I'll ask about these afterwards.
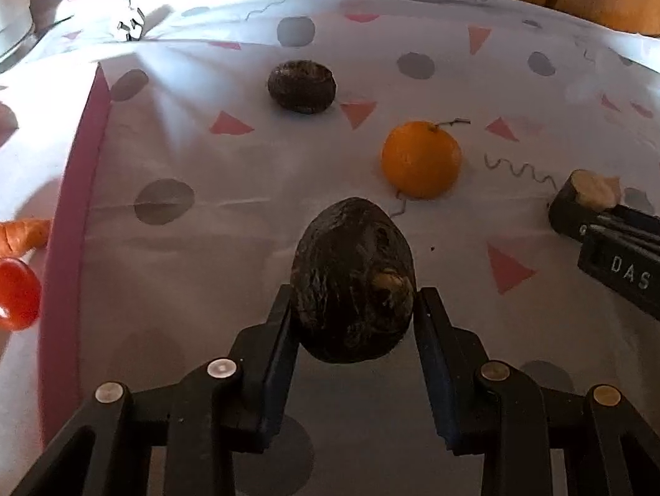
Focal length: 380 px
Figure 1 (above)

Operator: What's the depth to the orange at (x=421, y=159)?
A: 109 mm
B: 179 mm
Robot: B
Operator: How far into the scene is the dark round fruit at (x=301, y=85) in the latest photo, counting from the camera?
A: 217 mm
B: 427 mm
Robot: A
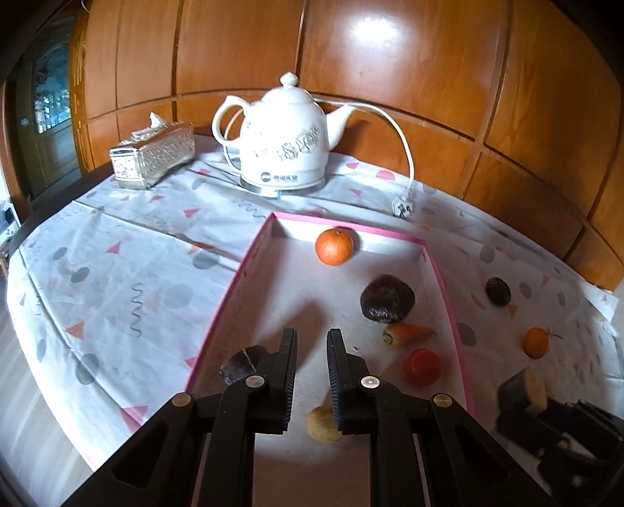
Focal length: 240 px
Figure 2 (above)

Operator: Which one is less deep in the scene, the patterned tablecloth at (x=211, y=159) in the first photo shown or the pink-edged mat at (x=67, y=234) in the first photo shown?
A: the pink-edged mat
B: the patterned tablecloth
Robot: A
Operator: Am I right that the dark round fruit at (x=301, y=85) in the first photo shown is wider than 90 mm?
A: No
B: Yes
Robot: A
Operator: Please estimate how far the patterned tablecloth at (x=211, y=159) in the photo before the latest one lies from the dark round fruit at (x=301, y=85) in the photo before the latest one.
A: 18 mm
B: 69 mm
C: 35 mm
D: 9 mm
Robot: B
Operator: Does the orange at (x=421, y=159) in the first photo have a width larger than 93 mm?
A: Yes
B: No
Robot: B
